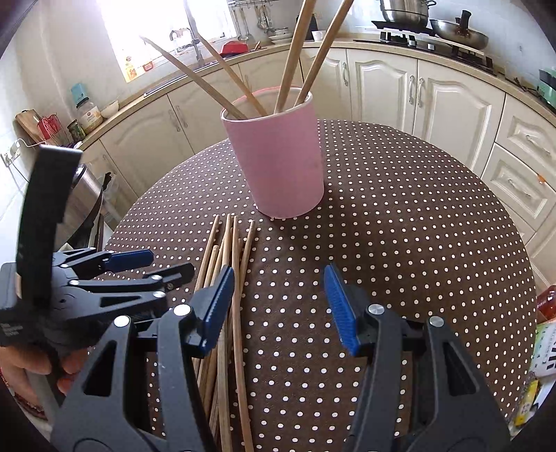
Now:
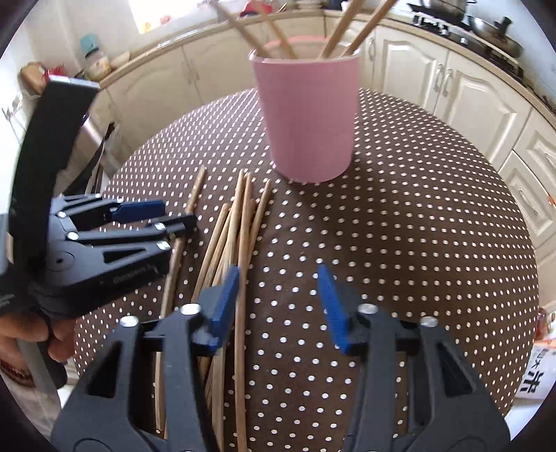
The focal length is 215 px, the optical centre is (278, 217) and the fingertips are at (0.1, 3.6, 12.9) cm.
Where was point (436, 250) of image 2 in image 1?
[412, 259]
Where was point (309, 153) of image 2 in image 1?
[283, 193]
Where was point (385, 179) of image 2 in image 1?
[357, 203]
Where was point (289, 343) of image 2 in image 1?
[282, 356]
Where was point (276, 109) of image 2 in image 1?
[250, 159]
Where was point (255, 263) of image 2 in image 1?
[246, 292]
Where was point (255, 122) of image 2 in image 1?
[238, 169]
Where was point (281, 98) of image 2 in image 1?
[252, 149]
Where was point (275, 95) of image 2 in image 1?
[246, 148]
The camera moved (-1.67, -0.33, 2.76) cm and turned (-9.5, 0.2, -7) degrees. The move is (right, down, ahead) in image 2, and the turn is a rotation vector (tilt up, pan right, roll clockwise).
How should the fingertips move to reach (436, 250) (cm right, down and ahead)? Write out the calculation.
Match in image 1: (412, 259)
Lens distortion: too large to triangulate
Depth ~ 14.3 cm
Right of the camera ~ 13.3 cm
Down from the camera ~ 2.8 cm
Offset = (right, down, depth) - fingertips = (13.3, 2.8, 14.3) - (0.1, 3.6, 12.9) = (13.2, -0.8, 1.4) cm
Between the fingers? no
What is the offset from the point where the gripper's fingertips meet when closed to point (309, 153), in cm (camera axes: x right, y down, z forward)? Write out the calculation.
Match in image 1: (283, 193)
Lens distortion: too large to triangulate
Depth ~ 16.9 cm
Right of the camera ~ 2.5 cm
Down from the camera ~ -5.2 cm
Offset = (right, down, depth) - fingertips = (2.5, -5.2, 16.9) - (0.1, 3.6, 12.9) = (2.4, -8.8, 4.0) cm
Between the fingers? no
